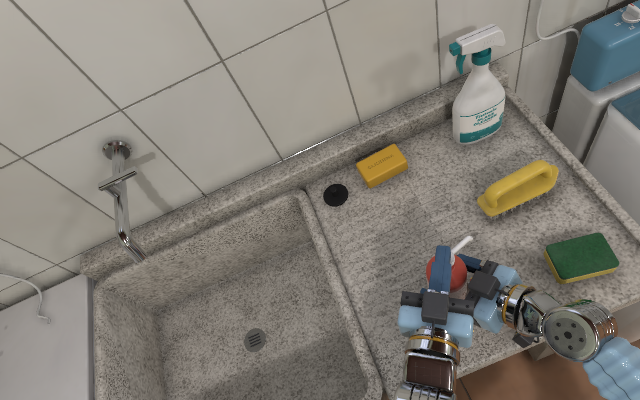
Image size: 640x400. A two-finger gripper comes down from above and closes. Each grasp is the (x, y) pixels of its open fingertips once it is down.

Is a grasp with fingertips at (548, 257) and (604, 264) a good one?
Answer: No

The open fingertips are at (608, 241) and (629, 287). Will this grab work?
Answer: No

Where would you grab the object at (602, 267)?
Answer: [[567, 238], [591, 283]]

